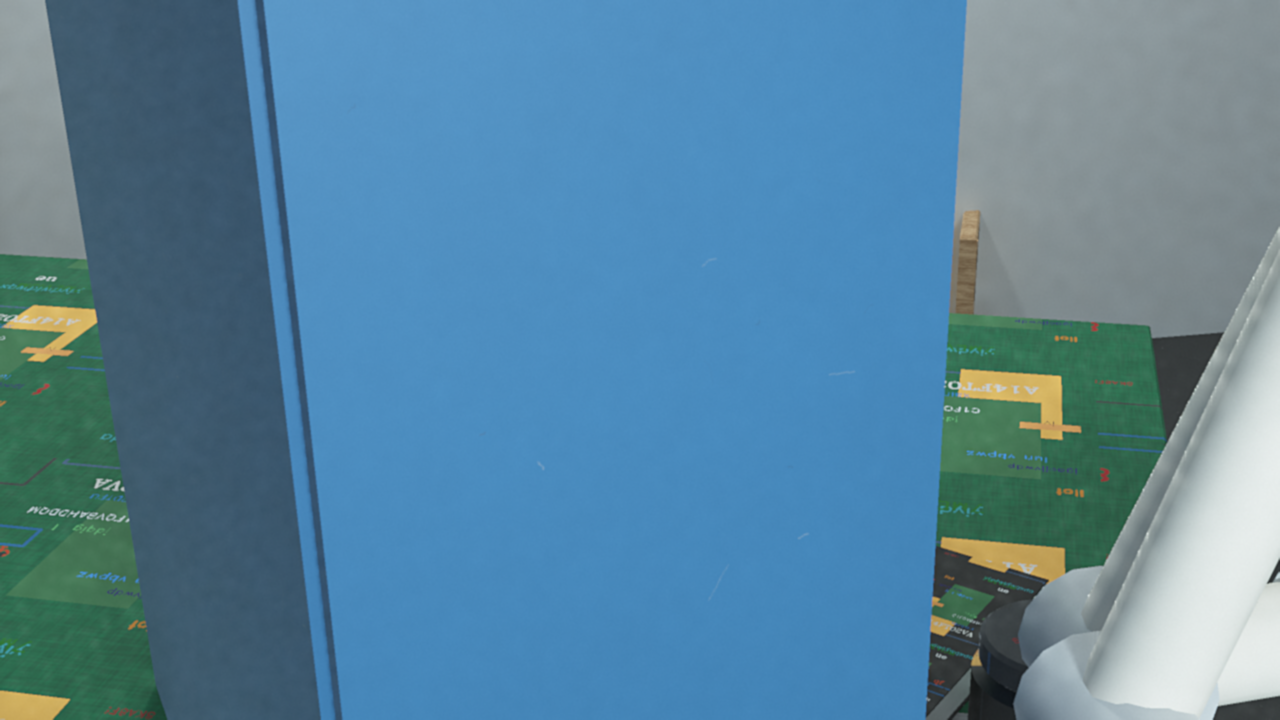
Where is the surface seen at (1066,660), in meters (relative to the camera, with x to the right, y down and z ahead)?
(0.158, 0.111, 0.618)

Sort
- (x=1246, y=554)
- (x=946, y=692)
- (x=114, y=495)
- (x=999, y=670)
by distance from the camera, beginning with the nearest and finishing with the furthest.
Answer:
(x=1246, y=554), (x=999, y=670), (x=946, y=692), (x=114, y=495)

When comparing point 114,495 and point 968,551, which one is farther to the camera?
point 114,495

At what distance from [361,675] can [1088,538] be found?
0.68 m

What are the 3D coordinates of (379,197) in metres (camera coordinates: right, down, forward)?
(-0.056, -0.035, 0.359)

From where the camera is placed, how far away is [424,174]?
1.185 feet

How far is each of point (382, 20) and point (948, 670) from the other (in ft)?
1.90

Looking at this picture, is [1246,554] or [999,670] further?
[999,670]

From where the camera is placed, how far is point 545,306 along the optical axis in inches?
15.16

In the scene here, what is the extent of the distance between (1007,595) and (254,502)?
552mm

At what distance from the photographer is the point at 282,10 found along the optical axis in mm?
336

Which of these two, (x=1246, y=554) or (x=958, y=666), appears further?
(x=958, y=666)

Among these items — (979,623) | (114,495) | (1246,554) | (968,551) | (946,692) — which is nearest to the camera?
(1246,554)

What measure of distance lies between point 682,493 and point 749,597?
4.1cm

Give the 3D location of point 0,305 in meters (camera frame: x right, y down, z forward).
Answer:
(-0.528, -0.045, 1.380)

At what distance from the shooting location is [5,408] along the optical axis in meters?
1.19

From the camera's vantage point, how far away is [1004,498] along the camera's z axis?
3.419 ft

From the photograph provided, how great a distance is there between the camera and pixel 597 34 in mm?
366

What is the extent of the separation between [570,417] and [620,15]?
9.6cm

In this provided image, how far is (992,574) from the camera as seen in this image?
91.9cm

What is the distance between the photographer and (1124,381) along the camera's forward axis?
1.20 m

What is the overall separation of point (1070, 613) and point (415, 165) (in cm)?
39.2

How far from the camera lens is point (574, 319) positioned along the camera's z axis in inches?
15.34
